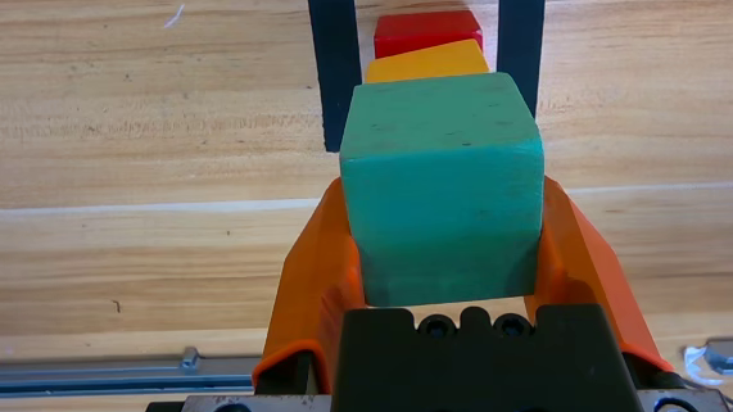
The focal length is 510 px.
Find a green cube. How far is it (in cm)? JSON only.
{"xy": [439, 188], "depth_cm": 10.6}
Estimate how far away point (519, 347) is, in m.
0.074
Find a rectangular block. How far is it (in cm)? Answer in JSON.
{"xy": [429, 32], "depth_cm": 18.9}
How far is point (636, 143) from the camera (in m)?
0.249
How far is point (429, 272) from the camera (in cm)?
11.7
